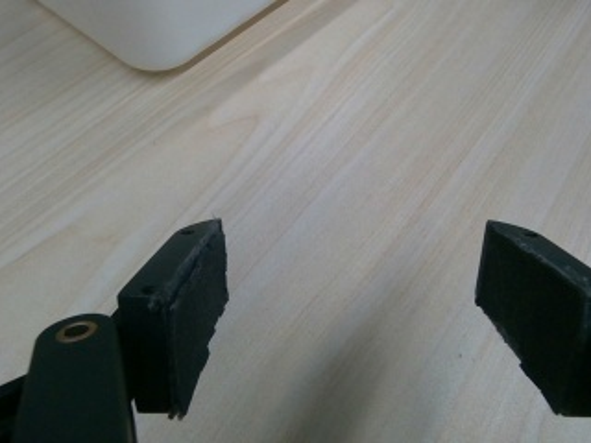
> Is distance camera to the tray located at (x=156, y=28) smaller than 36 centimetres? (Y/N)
Y
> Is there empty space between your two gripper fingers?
Yes, there is.
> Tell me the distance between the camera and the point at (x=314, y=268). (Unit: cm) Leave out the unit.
15.2
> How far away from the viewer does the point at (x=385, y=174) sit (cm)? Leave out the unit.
17.2
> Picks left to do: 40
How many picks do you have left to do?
40 picks
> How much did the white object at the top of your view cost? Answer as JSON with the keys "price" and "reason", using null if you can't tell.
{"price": null, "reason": "The photo does not show what it cost."}
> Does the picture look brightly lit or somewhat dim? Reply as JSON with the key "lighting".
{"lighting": "somewhat dim"}
